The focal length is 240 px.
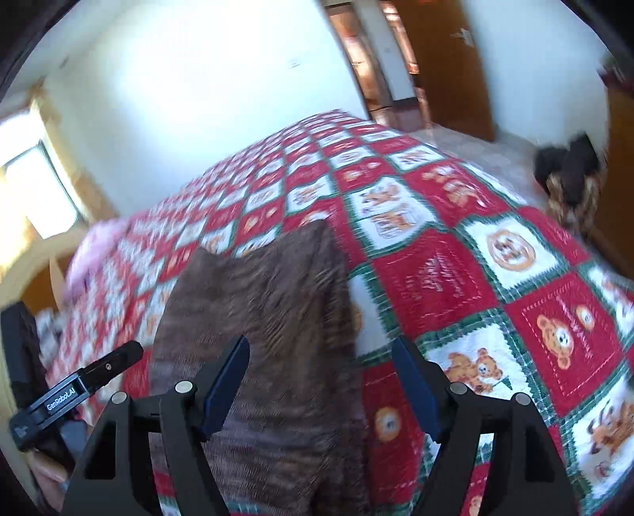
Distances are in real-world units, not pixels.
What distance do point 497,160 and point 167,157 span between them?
9.283ft

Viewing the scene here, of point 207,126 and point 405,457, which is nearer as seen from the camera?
point 405,457

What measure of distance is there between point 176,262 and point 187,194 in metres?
0.677

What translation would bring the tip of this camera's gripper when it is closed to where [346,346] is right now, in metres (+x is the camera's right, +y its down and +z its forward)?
(0.018, 0.015, 0.036)

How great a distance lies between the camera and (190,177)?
2.021 meters

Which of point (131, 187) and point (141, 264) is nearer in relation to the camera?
point (141, 264)

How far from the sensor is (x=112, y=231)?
1.146 meters

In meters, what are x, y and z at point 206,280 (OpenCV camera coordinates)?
(-0.126, 0.008, 0.251)

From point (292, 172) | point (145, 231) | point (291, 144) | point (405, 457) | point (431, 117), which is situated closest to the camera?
point (405, 457)

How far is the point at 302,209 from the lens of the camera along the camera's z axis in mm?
357

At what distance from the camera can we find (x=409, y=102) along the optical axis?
3.115m

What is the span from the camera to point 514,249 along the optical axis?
0.166 metres

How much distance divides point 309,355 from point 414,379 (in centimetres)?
8.6

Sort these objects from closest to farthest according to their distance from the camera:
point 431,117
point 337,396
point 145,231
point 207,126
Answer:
point 337,396 < point 145,231 < point 207,126 < point 431,117

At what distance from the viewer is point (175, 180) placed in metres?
2.005

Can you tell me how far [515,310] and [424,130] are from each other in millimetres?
2675

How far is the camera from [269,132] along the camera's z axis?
6.303 ft

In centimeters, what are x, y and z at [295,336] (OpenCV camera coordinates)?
(-1.7, 4.5, 17.0)

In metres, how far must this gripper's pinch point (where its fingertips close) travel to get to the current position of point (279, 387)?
0.048

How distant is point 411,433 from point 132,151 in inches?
111.57

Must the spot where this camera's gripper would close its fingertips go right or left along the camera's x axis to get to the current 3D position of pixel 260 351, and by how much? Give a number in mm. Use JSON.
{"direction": "left", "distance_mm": 45}

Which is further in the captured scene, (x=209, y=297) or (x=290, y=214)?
(x=290, y=214)

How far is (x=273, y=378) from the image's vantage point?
150mm

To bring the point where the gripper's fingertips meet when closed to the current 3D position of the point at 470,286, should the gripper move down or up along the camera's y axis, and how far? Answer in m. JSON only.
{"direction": "up", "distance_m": 0.026}

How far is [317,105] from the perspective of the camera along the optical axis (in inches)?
71.67

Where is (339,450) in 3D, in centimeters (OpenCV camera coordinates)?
(1.1, 10.0, 11.1)

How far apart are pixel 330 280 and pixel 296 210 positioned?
0.630 ft
